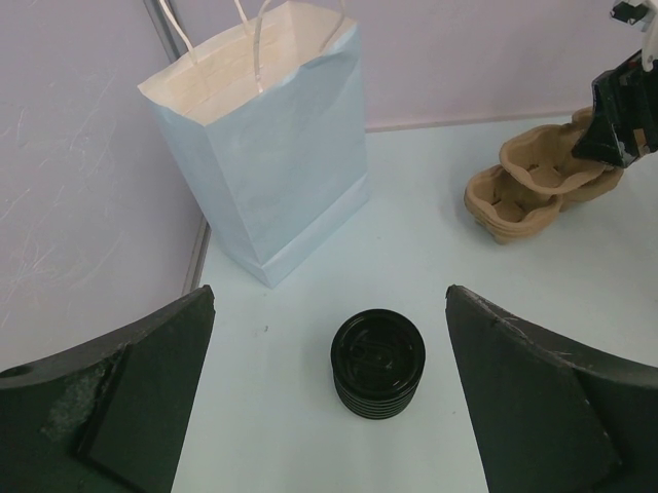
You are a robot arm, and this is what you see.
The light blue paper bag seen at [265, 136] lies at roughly 38 centimeters from the camera.
